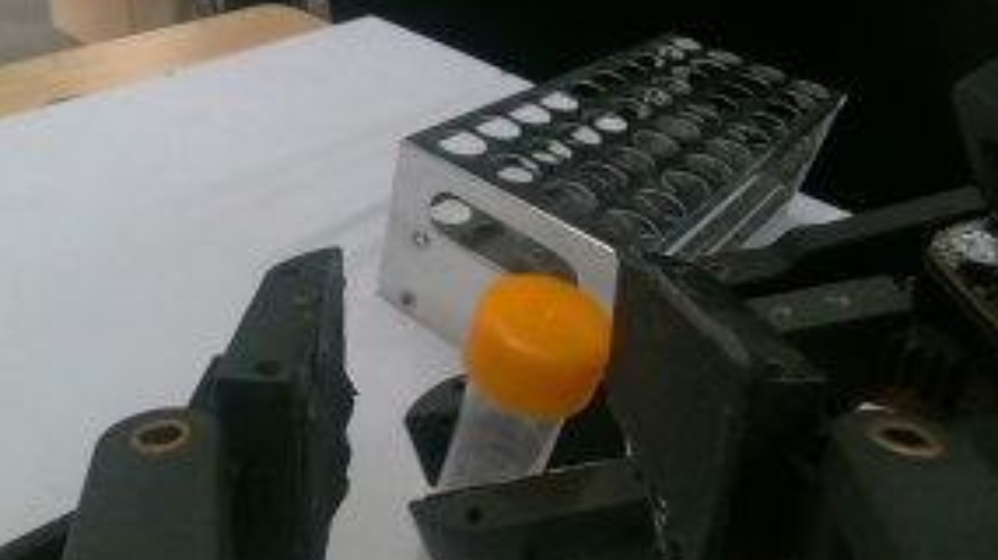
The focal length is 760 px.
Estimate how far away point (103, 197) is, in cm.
35.2
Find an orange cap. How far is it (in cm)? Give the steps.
Position in the image: (541, 327)
Edges: (517, 411), (560, 281)
Size in pixels = sqrt((560 - 517)^2 + (411 - 281)^2) = 137 px
Actual size: about 1.8 cm
Distance = focal length * actual size / size in pixels = 760 * 1.8 / 137 = 10.0 cm
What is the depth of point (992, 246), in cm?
13.7
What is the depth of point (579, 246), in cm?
24.9
